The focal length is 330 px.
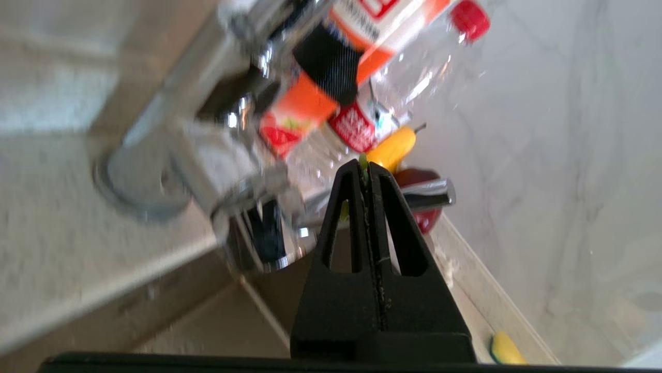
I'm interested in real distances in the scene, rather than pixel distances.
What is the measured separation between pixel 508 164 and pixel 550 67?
0.129 metres

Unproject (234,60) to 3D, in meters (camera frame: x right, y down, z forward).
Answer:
(-0.041, -0.052, 0.138)

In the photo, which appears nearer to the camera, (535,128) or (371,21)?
(371,21)

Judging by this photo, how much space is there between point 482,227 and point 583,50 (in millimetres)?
254

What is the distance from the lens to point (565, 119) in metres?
0.417

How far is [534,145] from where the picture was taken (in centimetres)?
43.6

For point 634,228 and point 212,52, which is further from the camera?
point 634,228

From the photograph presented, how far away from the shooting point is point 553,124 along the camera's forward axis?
16.64 inches

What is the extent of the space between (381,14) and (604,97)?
360mm

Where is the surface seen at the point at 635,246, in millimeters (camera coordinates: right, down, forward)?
(385, 78, 416)

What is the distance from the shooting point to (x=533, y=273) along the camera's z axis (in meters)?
0.471

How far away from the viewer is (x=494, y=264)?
1.603 ft

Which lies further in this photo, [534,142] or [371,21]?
[534,142]

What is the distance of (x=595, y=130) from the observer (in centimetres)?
40.7

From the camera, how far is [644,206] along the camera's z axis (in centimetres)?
40.4

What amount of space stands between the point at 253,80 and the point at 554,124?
42.5 cm

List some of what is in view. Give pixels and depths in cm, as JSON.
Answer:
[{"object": "faucet", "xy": [206, 155], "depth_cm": 14.7}, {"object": "bottle", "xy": [331, 77], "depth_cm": 21.8}]

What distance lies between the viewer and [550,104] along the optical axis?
16.50 inches
